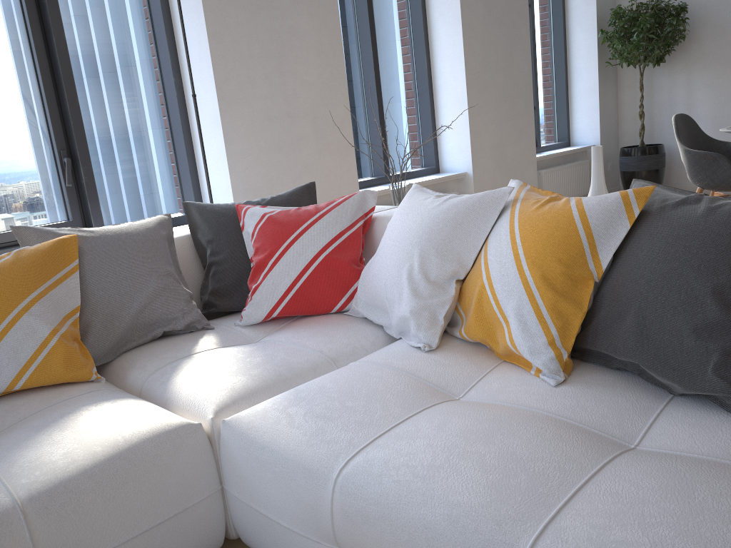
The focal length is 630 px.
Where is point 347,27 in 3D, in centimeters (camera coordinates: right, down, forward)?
(-14, -184, 473)

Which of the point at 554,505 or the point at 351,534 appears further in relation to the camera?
the point at 351,534

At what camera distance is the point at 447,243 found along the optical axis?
1.77 m

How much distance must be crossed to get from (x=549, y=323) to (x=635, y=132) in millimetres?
6201

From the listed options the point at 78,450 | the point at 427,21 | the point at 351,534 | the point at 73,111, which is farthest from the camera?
the point at 427,21

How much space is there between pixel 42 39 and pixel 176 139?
0.86 meters

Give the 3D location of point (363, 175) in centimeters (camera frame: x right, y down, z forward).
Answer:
(-2, -77, 496)

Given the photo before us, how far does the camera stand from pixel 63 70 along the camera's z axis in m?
3.25

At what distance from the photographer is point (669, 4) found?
20.8ft

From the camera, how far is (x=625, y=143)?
699cm

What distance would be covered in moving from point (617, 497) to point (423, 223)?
992mm

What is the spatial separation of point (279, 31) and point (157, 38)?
708 millimetres

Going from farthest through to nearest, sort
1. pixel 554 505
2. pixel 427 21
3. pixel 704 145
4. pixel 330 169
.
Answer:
pixel 427 21 > pixel 704 145 > pixel 330 169 > pixel 554 505

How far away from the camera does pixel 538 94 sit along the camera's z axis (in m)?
6.66

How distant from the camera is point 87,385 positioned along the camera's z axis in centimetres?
176

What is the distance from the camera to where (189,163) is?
3781mm

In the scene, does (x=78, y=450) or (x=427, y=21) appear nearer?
(x=78, y=450)

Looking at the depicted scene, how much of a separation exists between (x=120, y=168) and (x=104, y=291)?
6.11ft

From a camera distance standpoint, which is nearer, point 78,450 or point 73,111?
point 78,450

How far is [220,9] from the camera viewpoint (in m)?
3.46

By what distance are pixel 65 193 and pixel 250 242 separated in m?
1.65

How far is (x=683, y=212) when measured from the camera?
4.52ft

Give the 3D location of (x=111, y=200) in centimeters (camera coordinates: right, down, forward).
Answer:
(-144, -42, 360)
